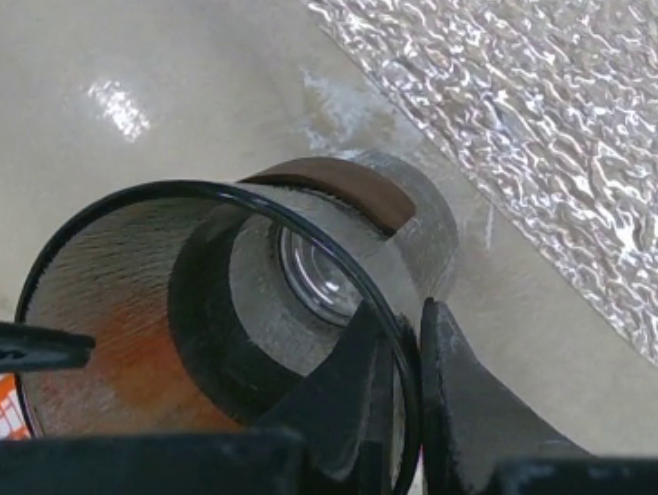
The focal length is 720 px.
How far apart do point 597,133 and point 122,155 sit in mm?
196

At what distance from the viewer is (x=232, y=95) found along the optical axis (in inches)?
11.78

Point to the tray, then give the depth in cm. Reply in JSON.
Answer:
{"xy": [582, 71], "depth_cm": 26.7}

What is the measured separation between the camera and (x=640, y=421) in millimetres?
273

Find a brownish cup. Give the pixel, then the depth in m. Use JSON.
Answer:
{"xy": [211, 325], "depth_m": 0.196}

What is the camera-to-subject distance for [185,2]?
0.30 meters

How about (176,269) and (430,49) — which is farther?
(430,49)

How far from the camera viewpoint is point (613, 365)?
274mm

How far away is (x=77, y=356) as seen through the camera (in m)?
0.12

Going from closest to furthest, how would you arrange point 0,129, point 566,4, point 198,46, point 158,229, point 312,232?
point 312,232 < point 158,229 < point 566,4 < point 198,46 < point 0,129

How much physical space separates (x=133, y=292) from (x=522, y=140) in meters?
0.17

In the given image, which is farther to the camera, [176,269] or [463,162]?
[463,162]

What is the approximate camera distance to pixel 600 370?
0.904 feet

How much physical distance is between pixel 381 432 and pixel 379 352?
0.03 m

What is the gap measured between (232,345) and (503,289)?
12.7cm

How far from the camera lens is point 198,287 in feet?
0.63

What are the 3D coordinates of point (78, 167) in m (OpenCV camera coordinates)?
(-0.105, -0.034, 0.316)

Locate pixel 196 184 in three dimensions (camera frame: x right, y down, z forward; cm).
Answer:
(-2.4, -1.2, 13.3)

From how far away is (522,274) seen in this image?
0.916 feet
